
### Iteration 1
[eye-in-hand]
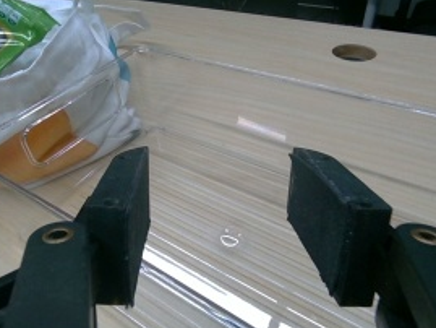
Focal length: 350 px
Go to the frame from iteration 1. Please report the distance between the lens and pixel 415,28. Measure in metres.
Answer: 0.979 meters, roughly.

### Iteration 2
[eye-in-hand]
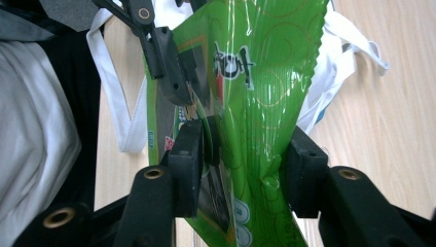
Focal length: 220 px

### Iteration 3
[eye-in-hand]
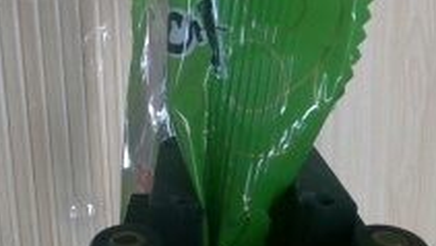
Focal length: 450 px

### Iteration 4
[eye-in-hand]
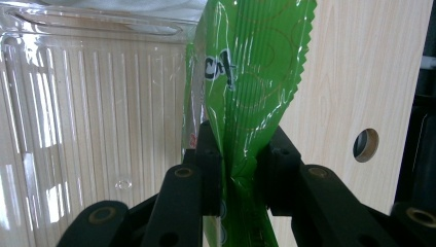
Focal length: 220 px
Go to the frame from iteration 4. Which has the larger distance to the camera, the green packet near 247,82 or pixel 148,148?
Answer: Pixel 148,148 sits farther back.
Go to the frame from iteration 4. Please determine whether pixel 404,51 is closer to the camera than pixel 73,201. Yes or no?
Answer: no
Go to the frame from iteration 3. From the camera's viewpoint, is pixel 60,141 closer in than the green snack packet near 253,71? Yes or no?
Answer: no
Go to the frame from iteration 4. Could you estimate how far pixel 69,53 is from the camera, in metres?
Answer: I'd say 0.171 meters.
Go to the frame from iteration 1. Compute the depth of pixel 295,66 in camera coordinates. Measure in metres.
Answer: 0.408 meters, roughly.
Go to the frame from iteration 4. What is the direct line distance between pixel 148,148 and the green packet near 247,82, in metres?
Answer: Approximately 0.155 meters.
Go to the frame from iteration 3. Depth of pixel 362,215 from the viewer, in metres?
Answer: Approximately 0.312 meters.
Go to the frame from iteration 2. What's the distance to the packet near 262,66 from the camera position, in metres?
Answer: Estimated at 0.076 meters.
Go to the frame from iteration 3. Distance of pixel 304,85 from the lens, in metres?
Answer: The camera is 0.078 meters from pixel 304,85.
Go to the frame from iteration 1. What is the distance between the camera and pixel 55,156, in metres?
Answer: It's 0.260 meters away.
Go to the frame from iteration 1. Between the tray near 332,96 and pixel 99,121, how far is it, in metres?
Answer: It's about 0.175 meters.
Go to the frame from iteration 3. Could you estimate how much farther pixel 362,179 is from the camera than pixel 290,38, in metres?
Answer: About 0.233 meters.
